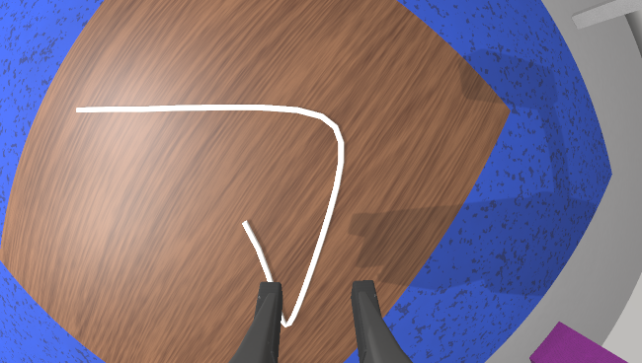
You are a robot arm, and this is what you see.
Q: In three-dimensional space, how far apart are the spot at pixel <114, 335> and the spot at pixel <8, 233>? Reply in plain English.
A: ~137 mm
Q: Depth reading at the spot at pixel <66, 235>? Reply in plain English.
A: The camera is 139 mm from the spot at pixel <66, 235>.
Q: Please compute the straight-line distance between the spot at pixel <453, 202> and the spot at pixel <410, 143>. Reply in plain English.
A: They're about 55 mm apart.
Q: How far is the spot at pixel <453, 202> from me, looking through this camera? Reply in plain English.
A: I'd say 182 mm.
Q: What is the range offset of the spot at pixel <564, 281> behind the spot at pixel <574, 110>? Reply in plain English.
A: That's about 1223 mm.
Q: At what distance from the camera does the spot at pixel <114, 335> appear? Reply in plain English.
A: Estimated at 150 mm.
